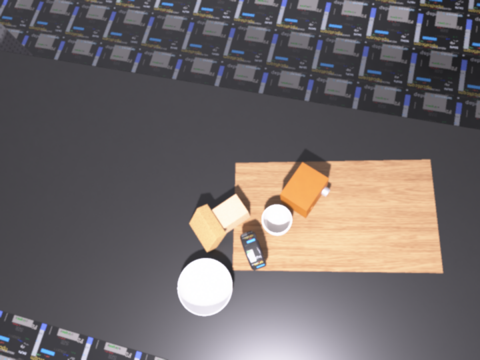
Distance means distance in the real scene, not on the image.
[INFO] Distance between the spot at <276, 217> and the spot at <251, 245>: 12.1 cm
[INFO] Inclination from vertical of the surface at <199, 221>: 32 degrees
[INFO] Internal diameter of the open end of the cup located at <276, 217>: 6.2 cm
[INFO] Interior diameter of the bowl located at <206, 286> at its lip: 11.9 cm
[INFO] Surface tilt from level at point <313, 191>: 1 degree
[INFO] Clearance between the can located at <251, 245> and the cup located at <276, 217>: 2.3 cm
